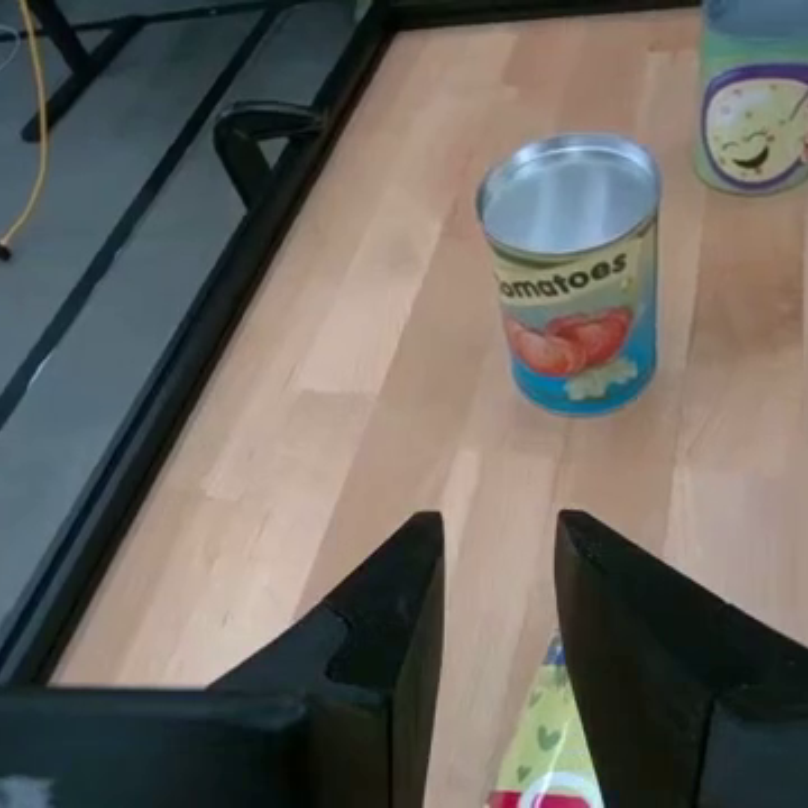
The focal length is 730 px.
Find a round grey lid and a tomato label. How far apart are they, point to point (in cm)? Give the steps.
Round grey lid: at (568, 194), depth ≈ 26.4 cm
Tomato label: at (580, 301), depth ≈ 26.9 cm
Gap across the image ≈ 3.9 cm
Depth gap = 26.9 - 26.4 = 0.5 cm
Distance = sqrt(gap across the image^2 + depth gap^2) = sqrt(3.9^2 + 0.5^2) = 3.9 cm
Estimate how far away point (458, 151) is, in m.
0.464
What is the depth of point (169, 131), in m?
2.309
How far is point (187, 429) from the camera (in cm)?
37.9
